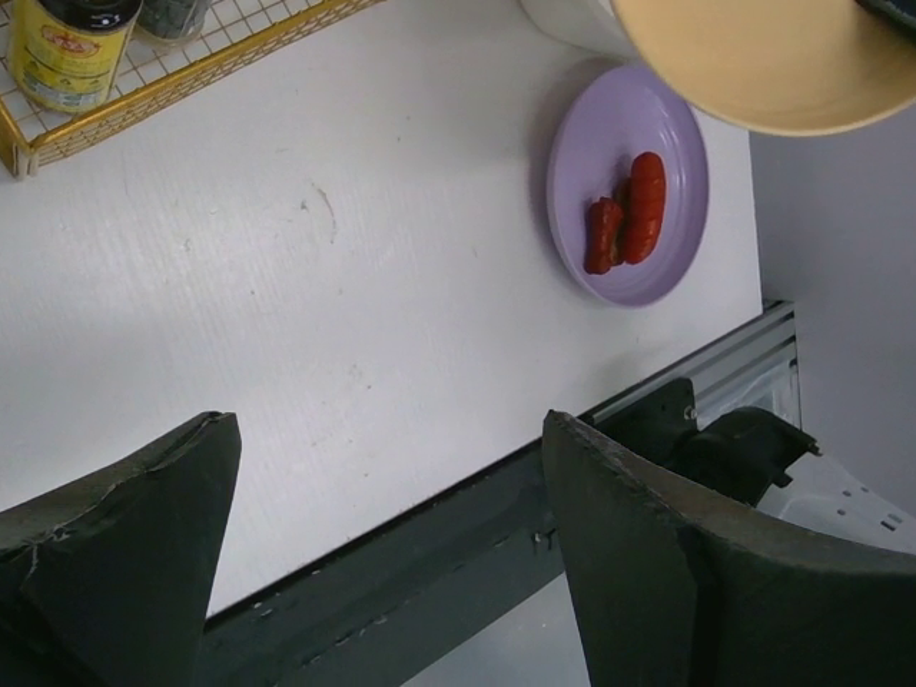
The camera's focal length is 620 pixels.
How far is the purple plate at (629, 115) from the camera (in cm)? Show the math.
Actual span: about 20.1 cm
Opposite edges: (629, 66), (629, 307)
Span in the image = 307 - 66 = 241 px
Depth = focal length * actual span / span in the image = 620 * 20.1 / 241 = 51.7 cm
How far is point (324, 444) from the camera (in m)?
0.43
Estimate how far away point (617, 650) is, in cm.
10.0
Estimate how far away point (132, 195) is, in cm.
34.7
